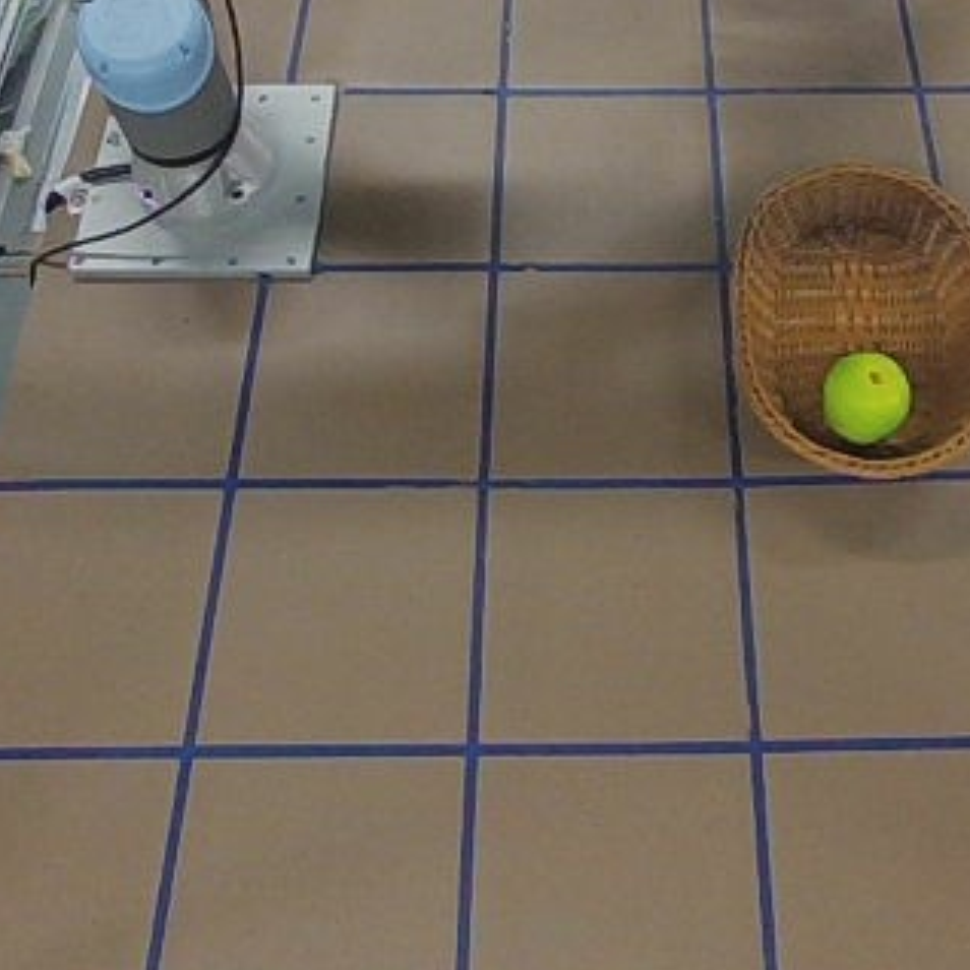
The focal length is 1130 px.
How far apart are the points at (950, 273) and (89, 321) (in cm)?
87.5
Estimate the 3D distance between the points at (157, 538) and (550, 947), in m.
0.495
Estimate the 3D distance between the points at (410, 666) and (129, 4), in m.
0.652
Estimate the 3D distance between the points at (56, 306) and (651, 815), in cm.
76.9
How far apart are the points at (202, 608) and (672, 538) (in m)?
0.426
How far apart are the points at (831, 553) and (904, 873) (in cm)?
26.5
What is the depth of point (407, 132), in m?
1.271
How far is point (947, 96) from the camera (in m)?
1.293
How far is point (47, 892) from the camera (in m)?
0.893
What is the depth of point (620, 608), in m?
1.003
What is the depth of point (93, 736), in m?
0.953
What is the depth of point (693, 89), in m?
1.302
